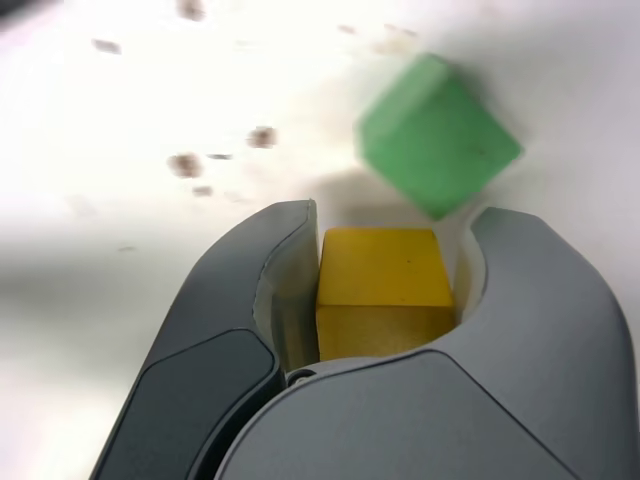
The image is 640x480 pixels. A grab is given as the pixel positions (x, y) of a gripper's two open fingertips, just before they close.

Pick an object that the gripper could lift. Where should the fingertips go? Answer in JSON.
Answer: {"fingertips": [[368, 190], [501, 64]]}

